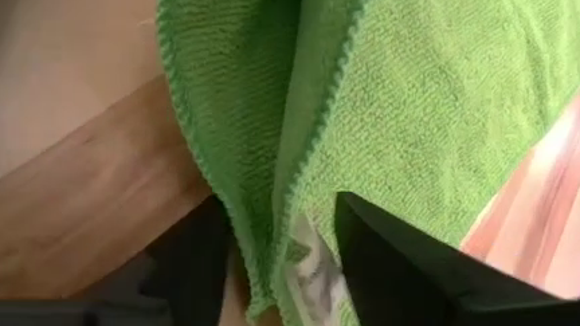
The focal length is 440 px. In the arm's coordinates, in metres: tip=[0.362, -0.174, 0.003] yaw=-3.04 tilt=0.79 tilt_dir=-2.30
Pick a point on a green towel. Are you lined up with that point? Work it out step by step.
Green towel: pixel (392, 23)
Where the gripper would land if lowered straight down: (278, 213)
Gap right in the image ~ 0.061 m
Gap up in the image ~ 0.068 m
Image right, in the arm's axes = (cos(yaw), sin(yaw)) = (cos(-3.04), sin(-3.04)) = (-0.995, -0.101)
Image up, in the arm's axes = (-sin(yaw), cos(yaw)) = (0.101, -0.995)
Move = gap right * image right + gap up * image up = 0.061 * (-0.995, -0.101) + 0.068 * (0.101, -0.995) = (-0.054, -0.074) m
New position = tip + move = (0.362, -0.174) + (-0.054, -0.074) = (0.308, -0.248) m
Distance to move = sqrt((-0.054)**2 + (-0.074)**2) = 0.092 m
Lined up (within 0.02 m)? 0.092 >= 0.02, so no
